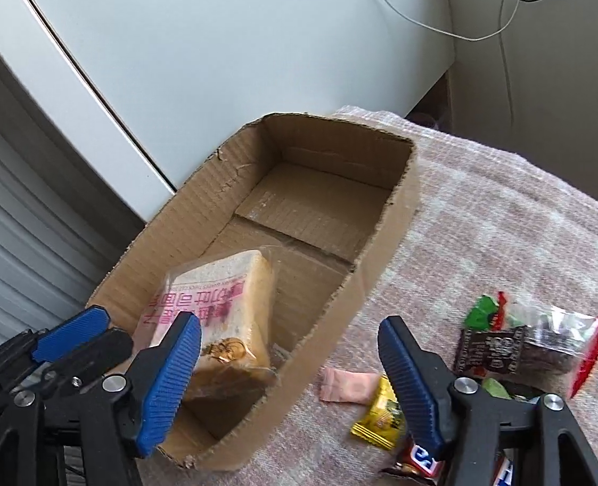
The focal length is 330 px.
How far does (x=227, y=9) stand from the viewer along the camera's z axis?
0.773ft

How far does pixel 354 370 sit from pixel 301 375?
41 millimetres

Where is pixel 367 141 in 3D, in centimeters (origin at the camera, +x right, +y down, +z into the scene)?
(5.4, -7.9, 24.6)

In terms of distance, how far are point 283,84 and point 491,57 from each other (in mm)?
476

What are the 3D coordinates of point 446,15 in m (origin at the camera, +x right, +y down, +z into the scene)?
(0.291, -0.436, 0.474)

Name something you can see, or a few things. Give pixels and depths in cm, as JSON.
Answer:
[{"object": "checked cloth", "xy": [498, 229], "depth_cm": 22.0}, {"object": "white cabinet", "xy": [178, 32], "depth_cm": 21.8}]

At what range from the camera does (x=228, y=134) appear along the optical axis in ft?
0.997

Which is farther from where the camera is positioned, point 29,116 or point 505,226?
point 29,116

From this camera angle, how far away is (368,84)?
415mm

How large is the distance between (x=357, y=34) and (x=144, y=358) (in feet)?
1.387

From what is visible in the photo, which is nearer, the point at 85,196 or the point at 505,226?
the point at 505,226

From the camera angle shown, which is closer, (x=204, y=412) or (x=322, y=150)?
(x=204, y=412)

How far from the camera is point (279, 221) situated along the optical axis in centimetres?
28.8

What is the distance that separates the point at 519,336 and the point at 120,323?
0.300m

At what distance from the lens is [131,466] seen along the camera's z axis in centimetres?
5.0

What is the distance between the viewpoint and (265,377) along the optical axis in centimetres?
16.2

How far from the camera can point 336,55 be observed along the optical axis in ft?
1.153

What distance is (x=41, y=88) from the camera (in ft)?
0.515
